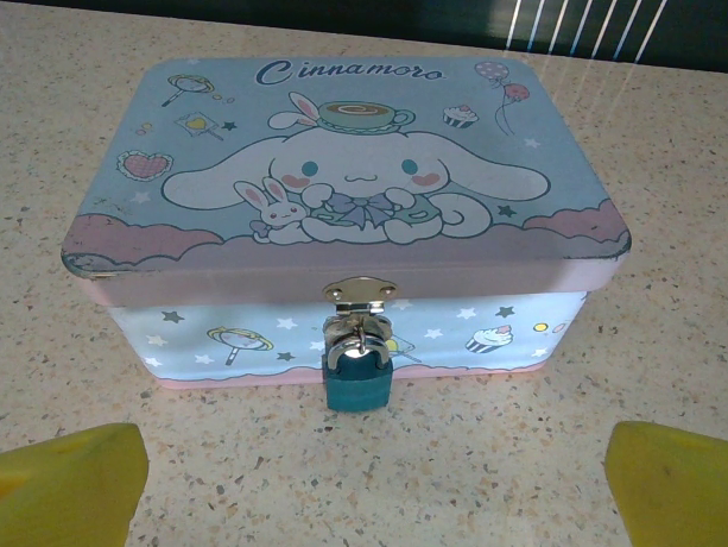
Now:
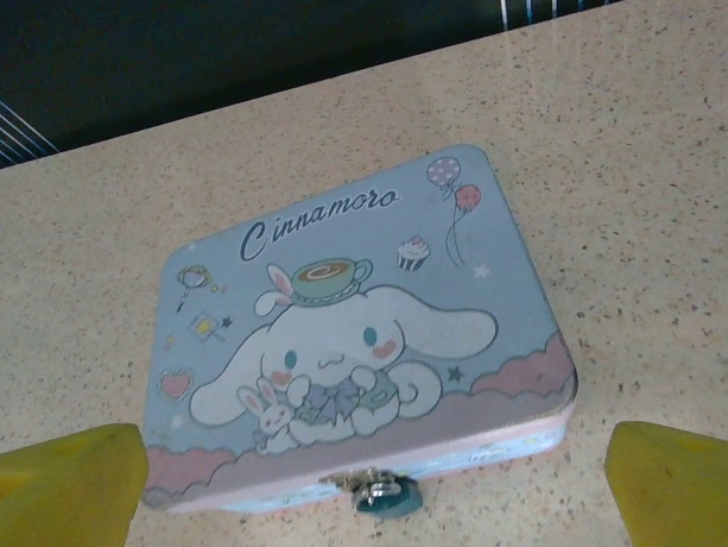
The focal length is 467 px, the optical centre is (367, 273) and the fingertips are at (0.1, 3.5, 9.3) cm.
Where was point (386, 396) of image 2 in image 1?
[427, 215]
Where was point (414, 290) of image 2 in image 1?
[461, 142]
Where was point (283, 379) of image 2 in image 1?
[297, 183]
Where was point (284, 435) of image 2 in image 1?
[294, 229]
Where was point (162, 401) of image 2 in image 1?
[121, 176]
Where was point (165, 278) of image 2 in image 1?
[151, 77]
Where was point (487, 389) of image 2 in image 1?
[540, 227]
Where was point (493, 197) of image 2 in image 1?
[541, 97]
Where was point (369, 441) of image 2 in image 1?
[406, 249]
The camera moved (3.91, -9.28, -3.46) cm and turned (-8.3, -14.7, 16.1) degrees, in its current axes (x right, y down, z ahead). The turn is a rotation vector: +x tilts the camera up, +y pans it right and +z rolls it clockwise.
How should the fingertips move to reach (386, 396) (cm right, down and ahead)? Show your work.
Same point in image 1: (427, 215)
Lens distortion: small
Without the rotation = (427, 215) rotated by (8.3, 14.7, -16.1) degrees = (527, 105)
Disparity in y = 105 - 396 = -291 px
Pixels from centre = 105 - 273 = -168 px
Depth = (focal length * move down - pixels from centre * move ahead) / disparity = (467 * (-9.28) - (-168) * (-3.46)) / (-291) = (-4333.76 - 581.28) / (-291) = -4915.04 / (-291) = 16.9 cm
Right of the camera = (x - centre x) * depth / focal length = (386 - 367) * 16.9 / 467 = 0.7 cm
Down from the camera = (y - centre y) * depth / focal length = (396 - 273) * 16.9 / 467 = 4.5 cm
From the fingertips = (right, down, depth) - fingertips = (0.7, 4.5, 16.9) - (0.1, 3.5, 9.3) = (0.6, 1.0, 7.6) cm
If I closed now, would that point be between the fingertips? no
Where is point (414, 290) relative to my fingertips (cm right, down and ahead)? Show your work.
Same point in image 1: (461, 142)
Lens distortion: small
Without the rotation = (461, 142) rotated by (8.3, 14.7, -16.1) degrees = (546, 9)
Disparity in y = 9 - 290 = -281 px
Pixels from centre = 9 - 273 = -264 px
Depth = (focal length * move down - pixels from centre * move ahead) / disparity = (467 * (-9.28) - (-264) * (-3.46)) / (-281) = (-4333.76 - 913.44) / (-281) = -5247.2 / (-281) = 18.7 cm
Right of the camera = (x - centre x) * depth / focal length = (414 - 367) * 18.7 / 467 = 1.9 cm
Down from the camera = (y - centre y) * depth / focal length = (290 - 273) * 18.7 / 467 = 0.7 cm
From the fingertips = (right, down, depth) - fingertips = (1.9, 0.7, 18.7) - (0.1, 3.5, 9.3) = (1.8, -2.8, 9.4) cm
If I closed now, would that point be between the fingertips? no
